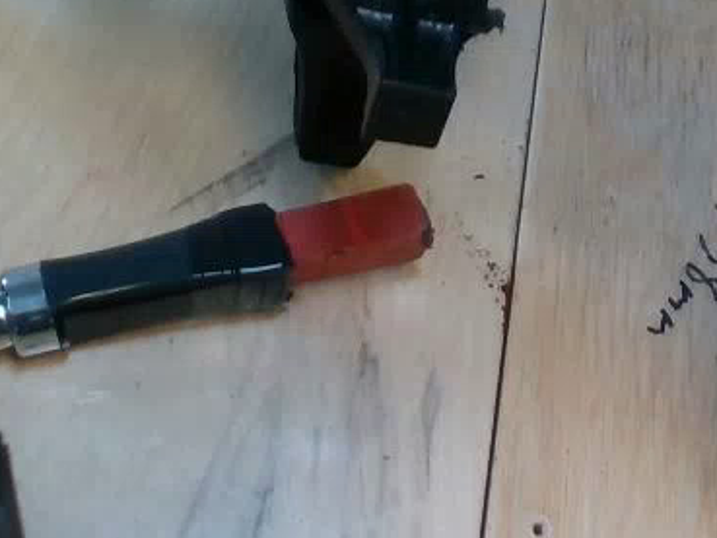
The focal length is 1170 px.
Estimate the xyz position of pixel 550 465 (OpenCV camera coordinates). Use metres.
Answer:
(0.058, 0.059, 0.357)

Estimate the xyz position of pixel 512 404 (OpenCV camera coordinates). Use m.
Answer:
(0.048, 0.042, 0.366)

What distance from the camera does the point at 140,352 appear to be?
1.174 ft

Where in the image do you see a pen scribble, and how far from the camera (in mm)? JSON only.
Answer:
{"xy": [708, 280], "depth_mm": 404}

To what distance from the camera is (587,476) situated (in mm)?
356

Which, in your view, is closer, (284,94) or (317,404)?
(317,404)

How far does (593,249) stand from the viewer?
0.404 meters

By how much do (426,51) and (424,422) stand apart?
0.120m

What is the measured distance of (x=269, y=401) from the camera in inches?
13.97

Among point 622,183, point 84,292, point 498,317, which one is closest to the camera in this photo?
point 84,292

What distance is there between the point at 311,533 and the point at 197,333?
0.237ft

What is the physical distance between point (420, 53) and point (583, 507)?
147 mm

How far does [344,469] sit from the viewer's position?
1.137 feet

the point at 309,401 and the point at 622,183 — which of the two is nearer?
the point at 309,401

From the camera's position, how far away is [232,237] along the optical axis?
35.3 cm

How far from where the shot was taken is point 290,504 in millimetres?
338

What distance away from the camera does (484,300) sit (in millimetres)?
386

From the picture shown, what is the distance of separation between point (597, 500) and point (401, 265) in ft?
0.320
